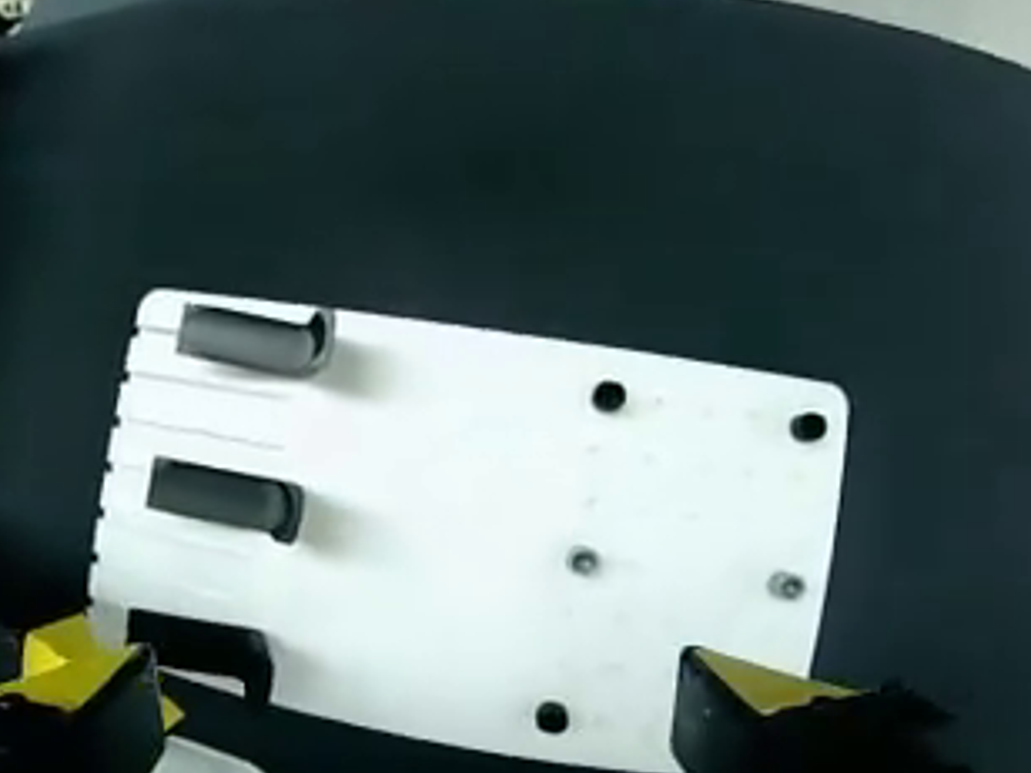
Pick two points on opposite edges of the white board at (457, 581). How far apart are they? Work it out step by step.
Physical size ≈ 15.9 cm
Opposite edges: (434, 740), (495, 333)
Apparent size = sqrt((495 - 434)^2 + (740 - 333)^2) = 412 px
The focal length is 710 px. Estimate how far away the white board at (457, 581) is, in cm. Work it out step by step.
Distance from the camera = focal length * physical size / apparent size = 710 * 15.9 / 412 = 27.4 cm
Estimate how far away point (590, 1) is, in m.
0.293
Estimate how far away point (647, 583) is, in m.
0.245
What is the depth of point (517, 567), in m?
0.253
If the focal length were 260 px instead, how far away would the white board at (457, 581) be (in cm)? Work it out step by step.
Distance from the camera = focal length * physical size / apparent size = 260 * 15.9 / 412 = 10.0 cm
